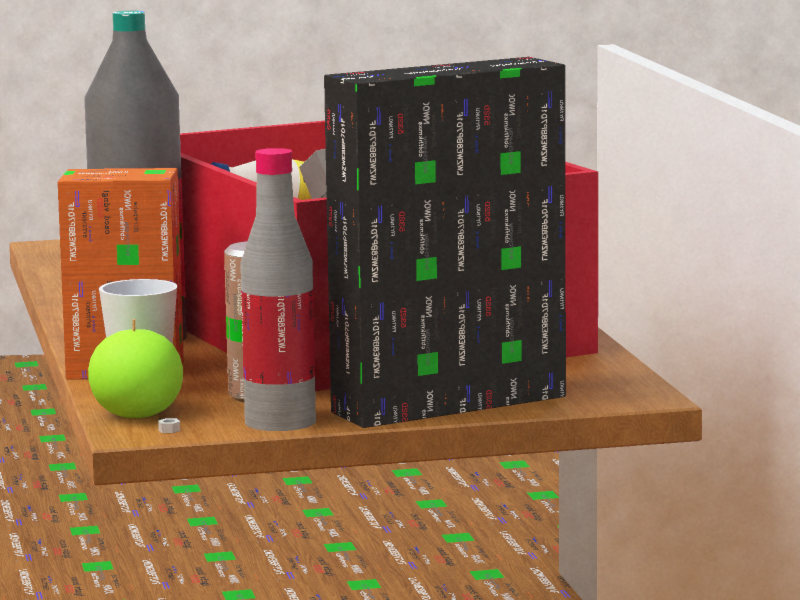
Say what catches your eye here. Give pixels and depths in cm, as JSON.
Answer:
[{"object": "nut", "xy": [169, 425], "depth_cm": 231.5}]

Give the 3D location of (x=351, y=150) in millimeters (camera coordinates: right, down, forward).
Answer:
(-40, -123, 2282)

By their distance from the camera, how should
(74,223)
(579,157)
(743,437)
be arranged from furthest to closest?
(579,157) → (743,437) → (74,223)

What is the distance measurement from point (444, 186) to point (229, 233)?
305mm

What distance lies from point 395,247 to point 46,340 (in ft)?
1.657

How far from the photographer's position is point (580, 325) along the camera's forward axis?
2.553 metres

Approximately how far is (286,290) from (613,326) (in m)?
0.994

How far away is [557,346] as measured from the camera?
240.0 cm

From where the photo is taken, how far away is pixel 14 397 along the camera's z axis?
504.5cm

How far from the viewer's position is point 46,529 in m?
4.260

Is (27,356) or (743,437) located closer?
(743,437)

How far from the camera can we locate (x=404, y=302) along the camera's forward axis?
91.30 inches

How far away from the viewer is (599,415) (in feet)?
7.729

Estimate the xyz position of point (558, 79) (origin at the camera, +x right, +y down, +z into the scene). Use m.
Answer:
(0.134, -0.186, 2.349)

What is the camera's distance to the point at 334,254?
233.2 centimetres

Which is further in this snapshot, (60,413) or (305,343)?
(60,413)

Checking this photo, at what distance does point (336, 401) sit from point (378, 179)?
203mm

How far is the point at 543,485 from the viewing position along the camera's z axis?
4451mm
